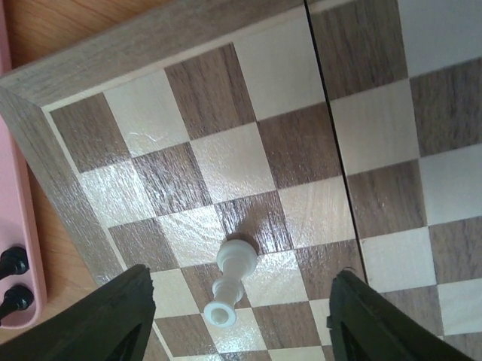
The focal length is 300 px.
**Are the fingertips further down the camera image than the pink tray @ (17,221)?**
Yes.

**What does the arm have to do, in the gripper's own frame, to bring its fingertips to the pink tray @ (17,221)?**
Left by 5.8 in, then down by 1.3 in, then forward by 3.3 in.

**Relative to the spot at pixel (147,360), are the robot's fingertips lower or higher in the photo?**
Higher.

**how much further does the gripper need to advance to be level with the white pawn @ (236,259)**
Approximately 1.3 in.

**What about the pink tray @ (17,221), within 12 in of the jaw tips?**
yes

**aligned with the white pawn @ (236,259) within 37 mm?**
yes

